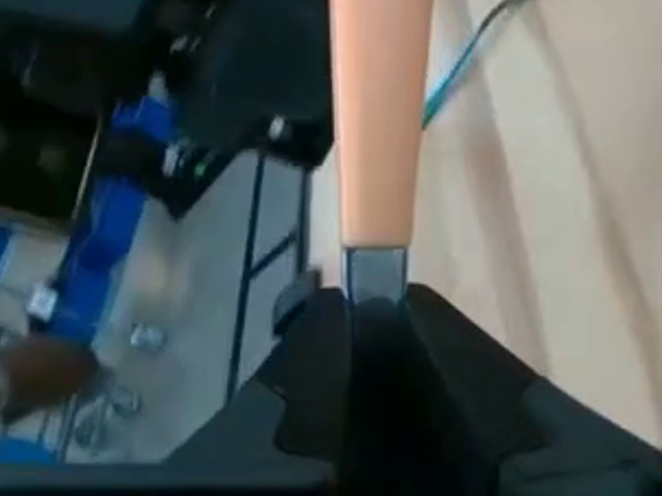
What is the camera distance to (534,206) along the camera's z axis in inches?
13.25

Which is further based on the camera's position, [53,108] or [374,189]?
[53,108]

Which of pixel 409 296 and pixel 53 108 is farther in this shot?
pixel 53 108

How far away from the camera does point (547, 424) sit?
6.6 centimetres

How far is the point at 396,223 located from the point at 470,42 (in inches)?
14.59

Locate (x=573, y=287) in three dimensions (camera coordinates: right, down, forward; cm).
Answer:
(9.9, 1.6, 29.9)

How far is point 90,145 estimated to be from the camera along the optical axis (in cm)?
20.7

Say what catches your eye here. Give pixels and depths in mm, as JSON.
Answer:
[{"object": "handle", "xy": [374, 62], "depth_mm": 78}]

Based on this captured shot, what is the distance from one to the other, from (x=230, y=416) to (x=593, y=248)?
0.26 meters

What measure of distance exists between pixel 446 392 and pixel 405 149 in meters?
0.03

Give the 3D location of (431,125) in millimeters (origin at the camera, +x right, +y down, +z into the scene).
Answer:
(62, -77, 439)

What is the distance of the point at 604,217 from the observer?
29.9cm

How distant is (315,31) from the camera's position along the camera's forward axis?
15.6 cm

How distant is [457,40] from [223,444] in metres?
0.43

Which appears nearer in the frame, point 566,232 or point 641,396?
point 641,396

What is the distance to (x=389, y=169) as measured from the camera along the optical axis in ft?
0.28

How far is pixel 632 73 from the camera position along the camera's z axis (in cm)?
31.5

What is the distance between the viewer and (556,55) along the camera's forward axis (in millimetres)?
364
